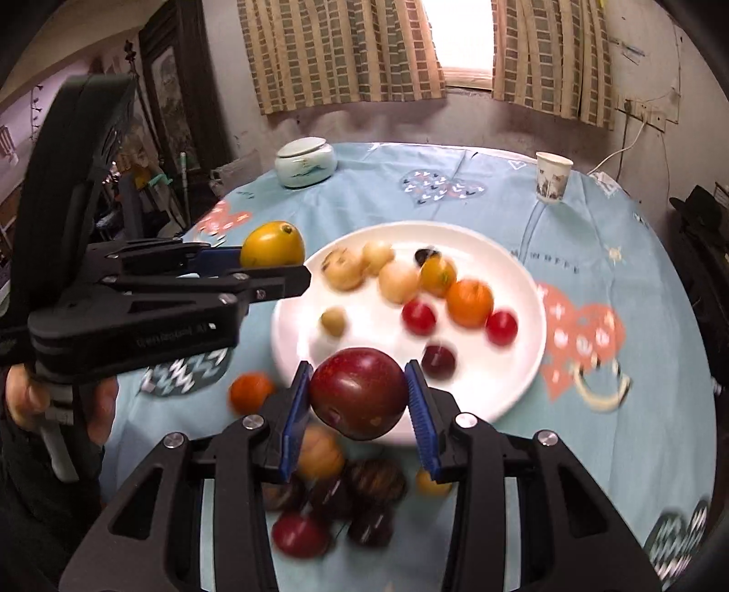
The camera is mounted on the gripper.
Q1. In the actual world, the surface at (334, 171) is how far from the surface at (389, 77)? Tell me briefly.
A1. Roughly 60.0 cm.

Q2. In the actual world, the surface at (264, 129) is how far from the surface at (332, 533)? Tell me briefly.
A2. Roughly 165.9 cm.

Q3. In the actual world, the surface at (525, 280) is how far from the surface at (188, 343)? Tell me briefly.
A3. Roughly 27.9 cm.

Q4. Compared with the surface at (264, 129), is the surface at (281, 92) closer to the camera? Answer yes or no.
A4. Yes

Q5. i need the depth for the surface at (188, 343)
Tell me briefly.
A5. Roughly 7.8 cm from the viewpoint.

